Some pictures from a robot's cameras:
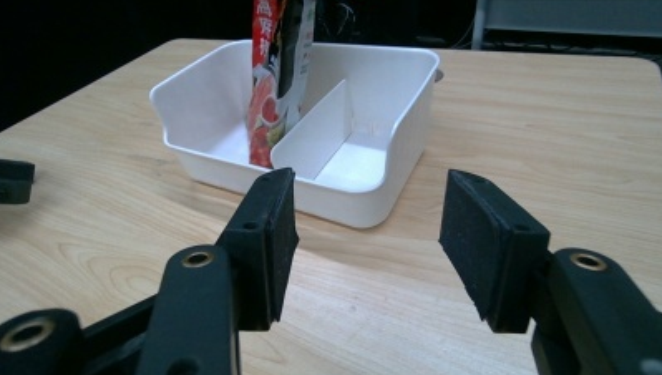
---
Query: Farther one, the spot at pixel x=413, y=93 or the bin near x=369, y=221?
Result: I think the spot at pixel x=413, y=93.
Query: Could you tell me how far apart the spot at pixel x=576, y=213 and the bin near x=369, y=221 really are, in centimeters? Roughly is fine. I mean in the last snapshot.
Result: About 16 centimeters apart.
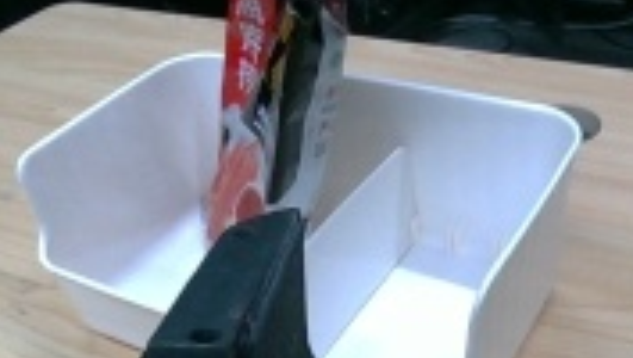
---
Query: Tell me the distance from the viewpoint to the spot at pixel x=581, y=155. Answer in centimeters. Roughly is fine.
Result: It's about 46 centimeters away.
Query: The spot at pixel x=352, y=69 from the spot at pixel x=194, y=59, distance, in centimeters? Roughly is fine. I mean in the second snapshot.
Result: They're about 19 centimeters apart.
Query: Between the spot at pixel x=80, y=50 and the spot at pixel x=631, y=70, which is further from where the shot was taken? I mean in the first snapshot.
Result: The spot at pixel x=80, y=50, by depth.
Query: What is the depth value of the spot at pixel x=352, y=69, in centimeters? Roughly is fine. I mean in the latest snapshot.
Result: The depth is 61 centimeters.
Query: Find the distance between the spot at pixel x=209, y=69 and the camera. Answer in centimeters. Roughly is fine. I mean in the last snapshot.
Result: 44 centimeters or so.
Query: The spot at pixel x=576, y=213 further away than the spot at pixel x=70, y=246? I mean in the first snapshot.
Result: No.
